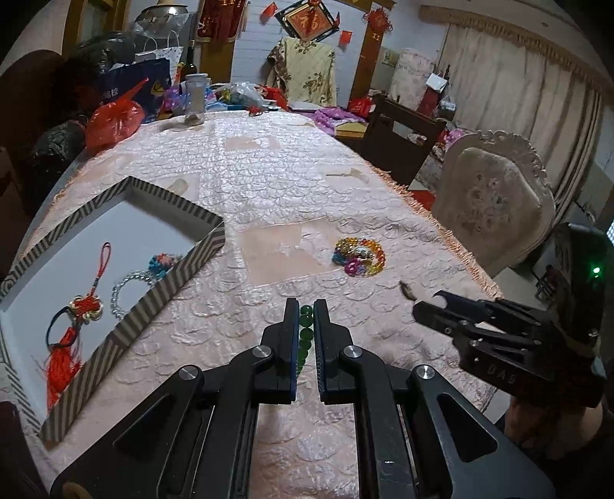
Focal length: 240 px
Estimate the camera's range to the box at pixel <184, 269>.
~22.4 cm

Report the point-to-point distance between pixel <371, 316> and pixel <433, 256>.
~17.9 cm

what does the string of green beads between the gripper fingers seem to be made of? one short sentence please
it looks like polished green stone or glass beads.

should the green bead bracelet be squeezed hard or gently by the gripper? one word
gently

Checking: how far is pixel <182, 243> from the box at pixel <184, 269>?
~6.6 cm

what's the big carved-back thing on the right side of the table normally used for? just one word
sitting

